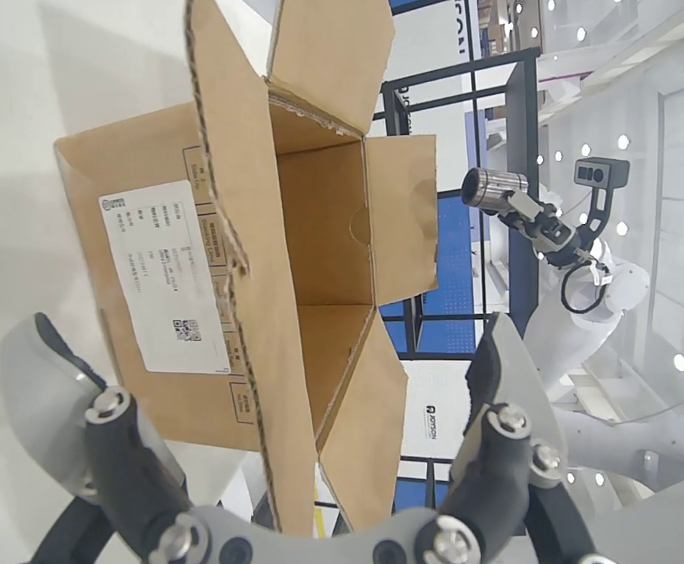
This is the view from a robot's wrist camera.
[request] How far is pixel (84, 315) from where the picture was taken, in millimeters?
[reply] Maybe 234 millimeters.
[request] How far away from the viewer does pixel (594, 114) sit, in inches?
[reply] Roughly 201 inches from the viewpoint.
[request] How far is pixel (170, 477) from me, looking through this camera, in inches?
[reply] Somewhere near 3 inches.
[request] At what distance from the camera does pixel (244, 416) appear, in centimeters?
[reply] 25 centimeters.
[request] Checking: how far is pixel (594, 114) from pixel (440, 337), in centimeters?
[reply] roughly 413 centimeters
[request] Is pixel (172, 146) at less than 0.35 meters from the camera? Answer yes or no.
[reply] yes
